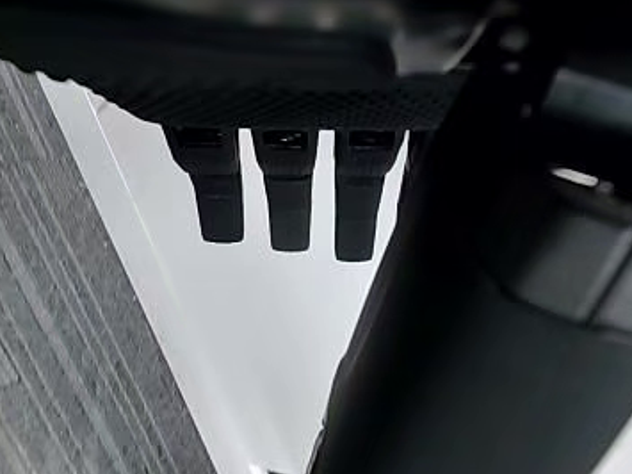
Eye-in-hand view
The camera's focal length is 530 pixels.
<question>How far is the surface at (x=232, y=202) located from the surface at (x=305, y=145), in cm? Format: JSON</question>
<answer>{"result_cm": 3.6}</answer>
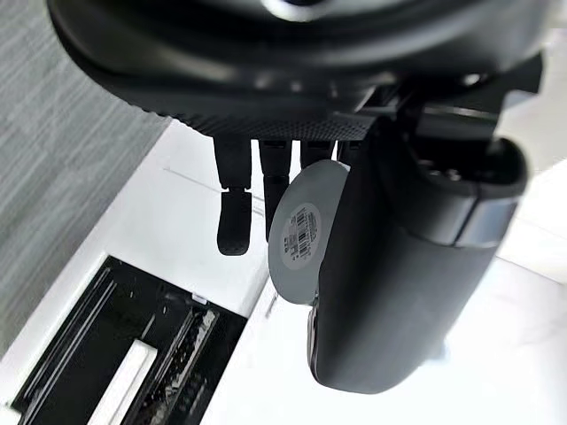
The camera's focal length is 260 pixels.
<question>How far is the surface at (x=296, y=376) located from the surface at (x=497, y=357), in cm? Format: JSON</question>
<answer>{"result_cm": 91.2}</answer>
